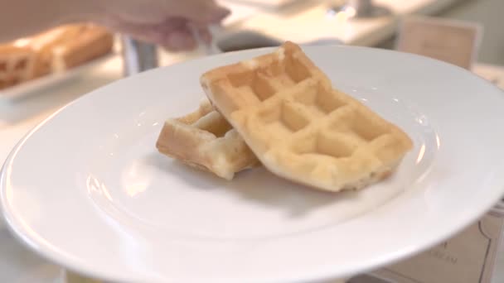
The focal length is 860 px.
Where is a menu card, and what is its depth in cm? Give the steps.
Pixel: (440, 39)
Opposite edges: (399, 32), (478, 45)
Size in the image = √((478 - 399)² + (45 - 32)²) = 80 px
True size ≈ 8.5 cm
Depth = focal length × true size / size in the image = 860 × 8.5 / 80 = 91.4 cm
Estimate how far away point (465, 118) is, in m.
0.592
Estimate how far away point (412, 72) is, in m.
0.650
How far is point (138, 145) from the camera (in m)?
0.630
